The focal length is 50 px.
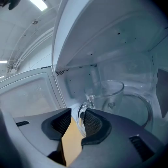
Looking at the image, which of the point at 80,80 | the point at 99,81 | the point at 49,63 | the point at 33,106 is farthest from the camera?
the point at 49,63

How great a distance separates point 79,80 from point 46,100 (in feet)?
0.609

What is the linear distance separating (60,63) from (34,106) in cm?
19.3

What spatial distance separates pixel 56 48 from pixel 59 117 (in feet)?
0.348

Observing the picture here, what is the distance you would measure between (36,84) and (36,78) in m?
0.021

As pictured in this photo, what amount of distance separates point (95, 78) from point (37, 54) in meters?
3.054

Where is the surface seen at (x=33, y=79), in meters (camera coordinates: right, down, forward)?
(-0.178, -0.014, 0.124)

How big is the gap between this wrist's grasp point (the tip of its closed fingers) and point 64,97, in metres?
0.124

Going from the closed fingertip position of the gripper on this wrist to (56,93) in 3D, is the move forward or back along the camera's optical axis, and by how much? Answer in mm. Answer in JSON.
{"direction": "forward", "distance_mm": 84}

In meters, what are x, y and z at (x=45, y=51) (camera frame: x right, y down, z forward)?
(-1.688, -1.464, 1.598)

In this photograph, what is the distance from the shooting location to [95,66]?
301mm

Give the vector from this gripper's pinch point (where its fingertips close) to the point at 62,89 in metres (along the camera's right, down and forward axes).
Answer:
(-0.072, -0.026, 0.097)

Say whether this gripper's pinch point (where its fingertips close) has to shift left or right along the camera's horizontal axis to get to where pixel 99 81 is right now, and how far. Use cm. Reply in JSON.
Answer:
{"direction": "right", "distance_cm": 12.8}

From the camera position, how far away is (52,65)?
0.171 metres

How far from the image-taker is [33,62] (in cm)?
171.2

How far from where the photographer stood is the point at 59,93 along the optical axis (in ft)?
0.655

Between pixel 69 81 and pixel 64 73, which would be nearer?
pixel 64 73

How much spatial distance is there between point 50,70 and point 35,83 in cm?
7.8

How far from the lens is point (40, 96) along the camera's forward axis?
14.3cm

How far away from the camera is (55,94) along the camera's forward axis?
18.8 centimetres

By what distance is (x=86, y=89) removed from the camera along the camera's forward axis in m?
0.304

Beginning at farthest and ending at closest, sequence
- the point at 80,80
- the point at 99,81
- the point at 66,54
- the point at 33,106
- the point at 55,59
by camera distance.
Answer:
the point at 99,81
the point at 80,80
the point at 33,106
the point at 55,59
the point at 66,54

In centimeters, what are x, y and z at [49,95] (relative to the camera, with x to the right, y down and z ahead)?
(-13.8, 4.9, 17.0)

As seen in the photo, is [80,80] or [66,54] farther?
[80,80]

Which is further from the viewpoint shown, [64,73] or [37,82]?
[64,73]

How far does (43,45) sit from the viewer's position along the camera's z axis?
150.9 cm

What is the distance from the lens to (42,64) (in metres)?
1.746
